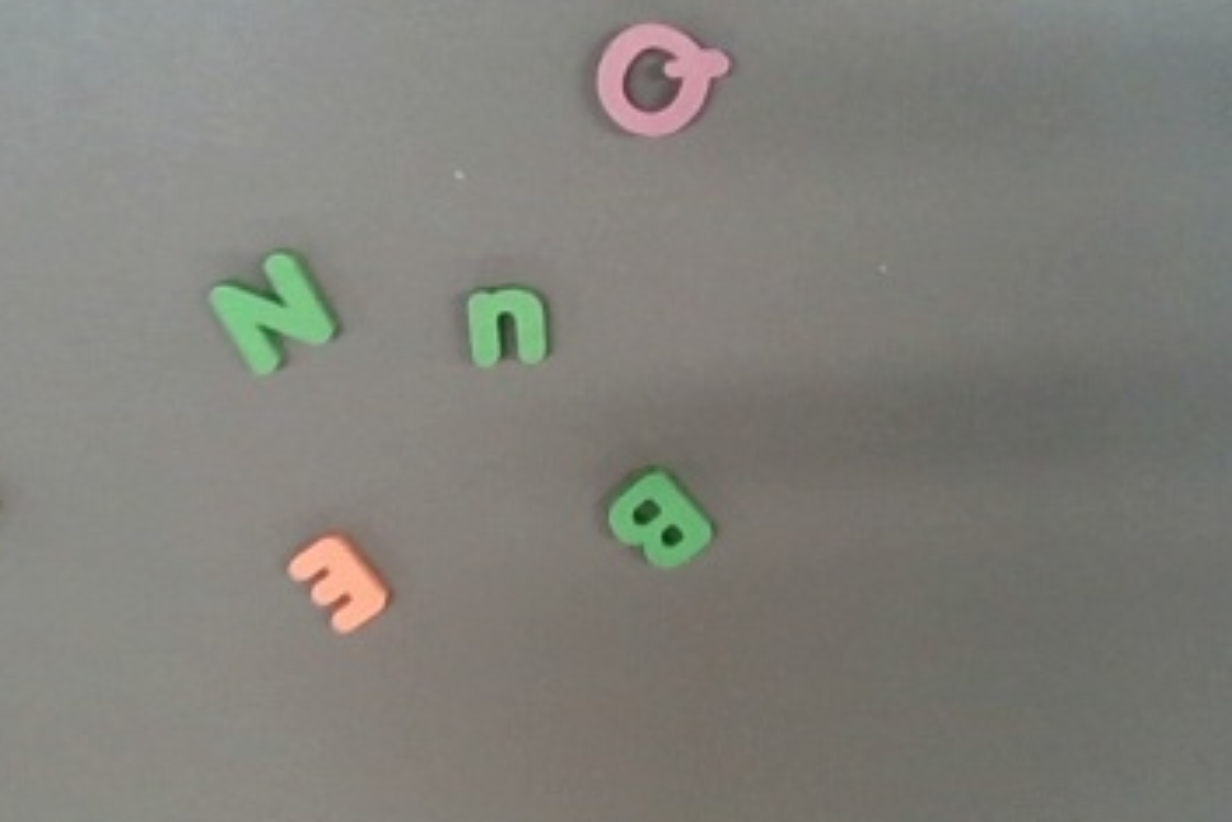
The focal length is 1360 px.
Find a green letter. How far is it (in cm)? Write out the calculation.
Pixel: (246, 313)
Edges: (232, 336), (317, 287)
Span in pixels = √((317 − 232)² + (336 − 287)²) = 98 px
Actual span ≈ 3.1 cm
Distance from the camera = focal length × actual span ÷ span in pixels = 1360 × 3.1 ÷ 98 = 43.0 cm
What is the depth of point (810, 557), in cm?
45.9
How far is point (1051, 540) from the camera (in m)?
0.46
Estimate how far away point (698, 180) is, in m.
0.42
